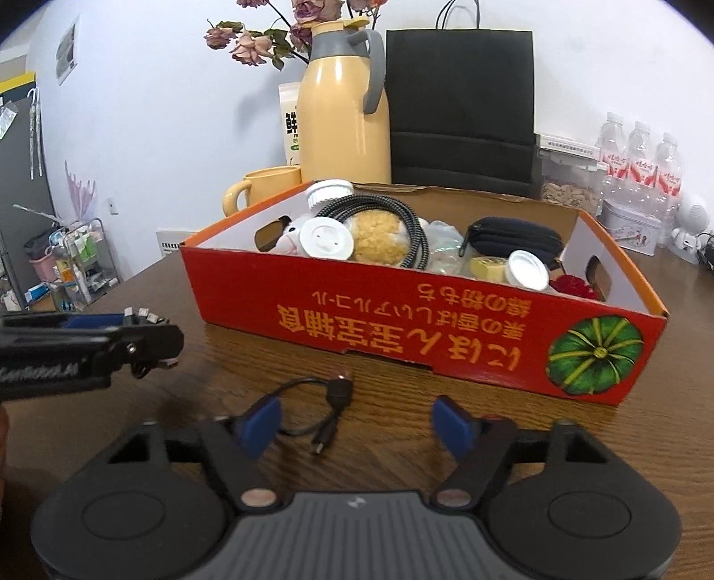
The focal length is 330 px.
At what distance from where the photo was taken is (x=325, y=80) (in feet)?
1.195

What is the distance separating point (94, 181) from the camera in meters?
1.139

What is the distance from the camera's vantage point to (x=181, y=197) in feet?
3.109

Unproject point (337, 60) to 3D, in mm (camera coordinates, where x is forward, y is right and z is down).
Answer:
(352, -29, -360)

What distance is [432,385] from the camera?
0.634 ft

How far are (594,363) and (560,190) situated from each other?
1.290 feet

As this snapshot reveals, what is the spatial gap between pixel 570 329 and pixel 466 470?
122 mm

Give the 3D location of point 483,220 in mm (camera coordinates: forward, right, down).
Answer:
(209, 86, -70)

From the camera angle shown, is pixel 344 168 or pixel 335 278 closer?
pixel 335 278

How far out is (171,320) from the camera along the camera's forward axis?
0.269 metres

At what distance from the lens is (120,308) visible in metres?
0.298

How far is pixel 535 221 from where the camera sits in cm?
31.8

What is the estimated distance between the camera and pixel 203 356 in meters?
0.225

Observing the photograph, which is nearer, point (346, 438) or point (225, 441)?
point (225, 441)

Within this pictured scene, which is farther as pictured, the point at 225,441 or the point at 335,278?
the point at 335,278

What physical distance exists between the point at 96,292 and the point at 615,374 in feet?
6.305

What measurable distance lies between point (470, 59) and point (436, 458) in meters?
0.548

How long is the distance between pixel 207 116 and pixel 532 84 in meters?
0.827

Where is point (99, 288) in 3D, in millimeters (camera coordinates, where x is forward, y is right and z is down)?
(1345, -1352, -176)

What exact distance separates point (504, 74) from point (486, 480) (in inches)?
21.55

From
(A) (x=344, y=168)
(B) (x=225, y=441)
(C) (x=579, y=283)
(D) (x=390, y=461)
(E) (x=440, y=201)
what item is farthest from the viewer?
(A) (x=344, y=168)

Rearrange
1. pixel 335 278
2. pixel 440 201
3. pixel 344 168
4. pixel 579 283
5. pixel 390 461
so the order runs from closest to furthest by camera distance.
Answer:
pixel 390 461
pixel 335 278
pixel 579 283
pixel 440 201
pixel 344 168

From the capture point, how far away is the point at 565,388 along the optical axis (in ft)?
0.551
